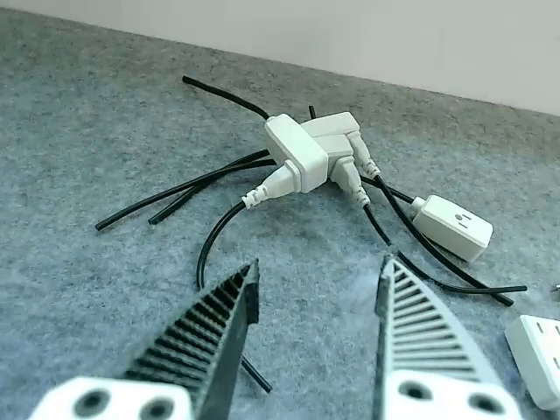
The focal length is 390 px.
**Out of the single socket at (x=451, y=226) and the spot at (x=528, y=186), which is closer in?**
The single socket at (x=451, y=226) is the nearer one.

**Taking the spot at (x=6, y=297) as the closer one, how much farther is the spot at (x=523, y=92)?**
By about 26.7 cm.

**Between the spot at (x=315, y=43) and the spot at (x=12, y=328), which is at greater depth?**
The spot at (x=315, y=43) is farther.

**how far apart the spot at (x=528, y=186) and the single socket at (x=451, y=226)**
About 14.4 cm apart.

